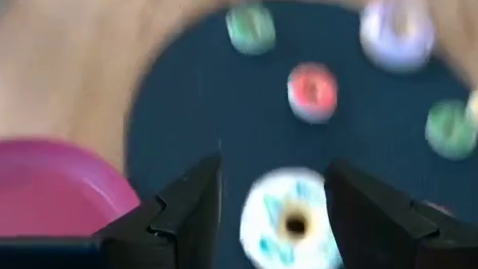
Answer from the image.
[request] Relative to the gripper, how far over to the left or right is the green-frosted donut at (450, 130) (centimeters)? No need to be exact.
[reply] 19 cm right
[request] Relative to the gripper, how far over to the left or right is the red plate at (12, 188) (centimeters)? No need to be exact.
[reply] 19 cm left
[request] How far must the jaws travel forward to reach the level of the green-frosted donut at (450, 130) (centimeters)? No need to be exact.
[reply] 21 cm
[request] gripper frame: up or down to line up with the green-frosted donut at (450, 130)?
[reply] Down
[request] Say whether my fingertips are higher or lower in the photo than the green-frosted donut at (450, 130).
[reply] Lower
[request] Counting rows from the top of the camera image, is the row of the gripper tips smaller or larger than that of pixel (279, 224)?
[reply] Smaller
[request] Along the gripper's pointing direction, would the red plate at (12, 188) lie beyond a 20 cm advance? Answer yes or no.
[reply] No
